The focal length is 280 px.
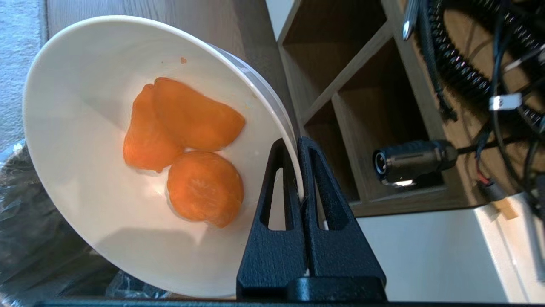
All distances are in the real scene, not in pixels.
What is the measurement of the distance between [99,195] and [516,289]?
0.302 meters

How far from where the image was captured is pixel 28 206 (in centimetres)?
25.2

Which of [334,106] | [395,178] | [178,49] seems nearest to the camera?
[178,49]

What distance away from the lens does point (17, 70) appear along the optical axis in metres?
0.551

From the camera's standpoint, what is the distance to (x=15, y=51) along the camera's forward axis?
0.561m

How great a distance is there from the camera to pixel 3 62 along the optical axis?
1.798 ft

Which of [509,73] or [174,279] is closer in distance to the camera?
[174,279]

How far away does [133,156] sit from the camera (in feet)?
0.465

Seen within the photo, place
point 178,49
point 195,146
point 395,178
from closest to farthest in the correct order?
1. point 178,49
2. point 195,146
3. point 395,178

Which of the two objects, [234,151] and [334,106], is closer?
[234,151]

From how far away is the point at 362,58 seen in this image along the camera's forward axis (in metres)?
0.344

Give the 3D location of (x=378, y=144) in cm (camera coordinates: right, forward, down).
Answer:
(15.0, 39.4, -1.5)

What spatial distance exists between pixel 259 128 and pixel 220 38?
0.662 meters

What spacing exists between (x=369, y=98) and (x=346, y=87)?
41 millimetres

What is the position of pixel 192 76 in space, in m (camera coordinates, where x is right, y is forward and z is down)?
(-0.038, 0.127, -0.036)

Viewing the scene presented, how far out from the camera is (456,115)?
229mm

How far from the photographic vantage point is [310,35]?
55.7 centimetres

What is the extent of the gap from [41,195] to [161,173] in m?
0.196

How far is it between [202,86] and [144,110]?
33mm

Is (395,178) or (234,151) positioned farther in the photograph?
(395,178)

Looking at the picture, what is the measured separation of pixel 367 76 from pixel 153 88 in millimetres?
309

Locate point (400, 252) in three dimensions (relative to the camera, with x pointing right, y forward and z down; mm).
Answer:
(152, 328, 117)

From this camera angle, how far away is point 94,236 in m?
0.130
